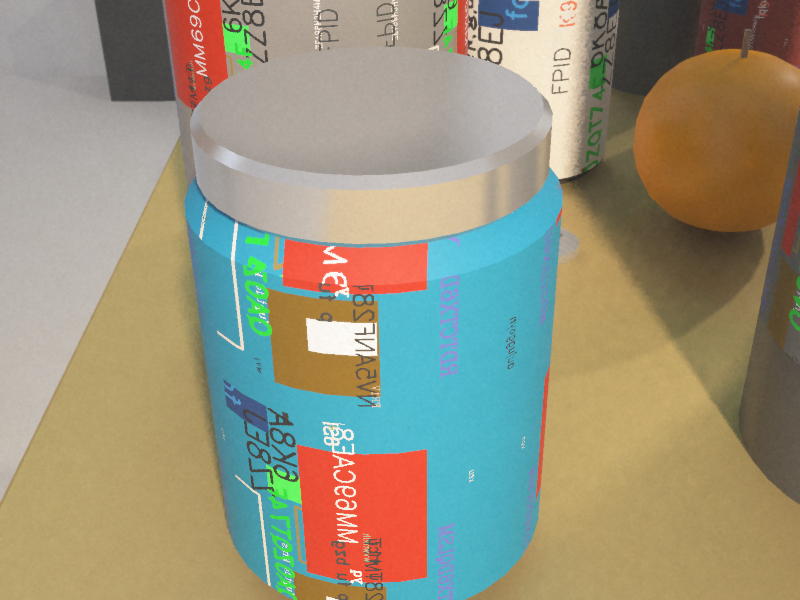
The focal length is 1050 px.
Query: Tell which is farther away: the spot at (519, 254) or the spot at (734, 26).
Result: the spot at (734, 26)
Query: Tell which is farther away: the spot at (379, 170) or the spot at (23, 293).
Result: the spot at (23, 293)
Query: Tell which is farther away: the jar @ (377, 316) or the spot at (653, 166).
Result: the spot at (653, 166)
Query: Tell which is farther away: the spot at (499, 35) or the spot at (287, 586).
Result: the spot at (499, 35)
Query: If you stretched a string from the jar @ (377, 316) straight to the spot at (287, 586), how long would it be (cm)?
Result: 8.3 cm
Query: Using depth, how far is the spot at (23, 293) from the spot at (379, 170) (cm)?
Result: 212.5 cm
